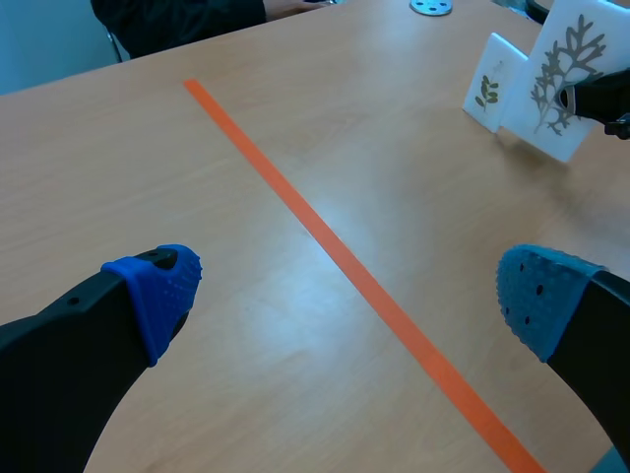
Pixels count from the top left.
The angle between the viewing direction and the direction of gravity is 34 deg.
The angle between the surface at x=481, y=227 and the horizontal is 0 deg.
